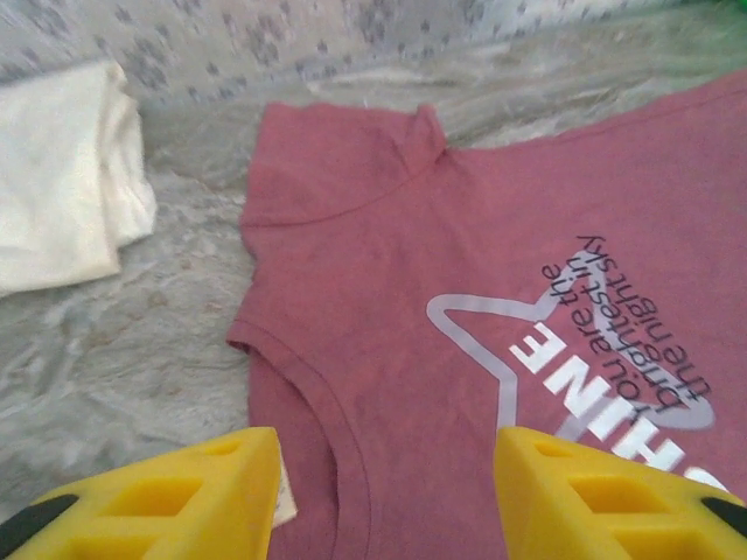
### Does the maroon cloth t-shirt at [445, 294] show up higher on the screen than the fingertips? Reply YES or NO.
YES

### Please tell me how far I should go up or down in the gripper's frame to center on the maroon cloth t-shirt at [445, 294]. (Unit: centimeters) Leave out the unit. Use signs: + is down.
8

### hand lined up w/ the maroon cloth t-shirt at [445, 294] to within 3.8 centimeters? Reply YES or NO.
NO

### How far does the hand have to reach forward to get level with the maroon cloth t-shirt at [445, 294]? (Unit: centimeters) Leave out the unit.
22

